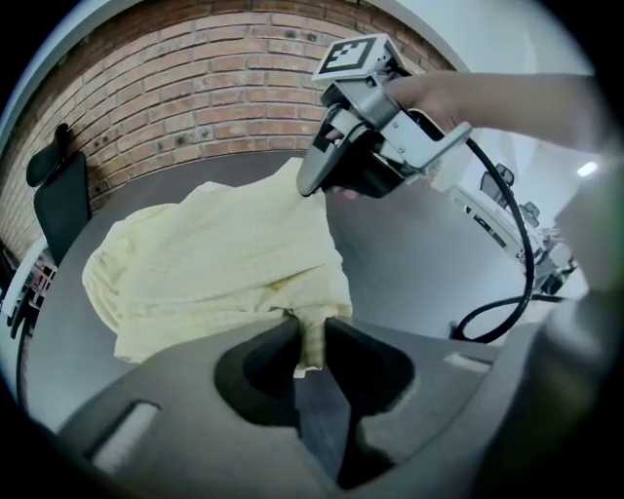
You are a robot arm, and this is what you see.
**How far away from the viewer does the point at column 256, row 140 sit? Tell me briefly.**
Looks like 0.456 m.

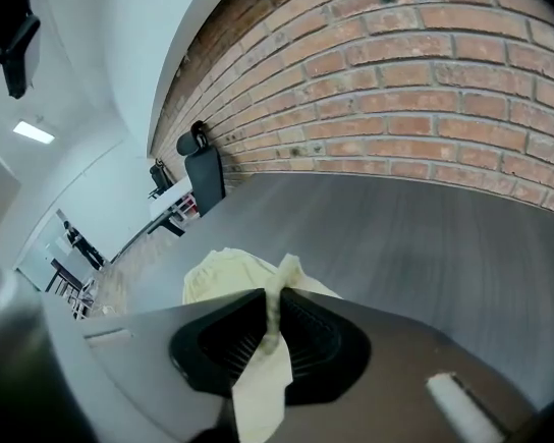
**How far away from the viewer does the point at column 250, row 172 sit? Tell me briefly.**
Looks like 0.815 m.

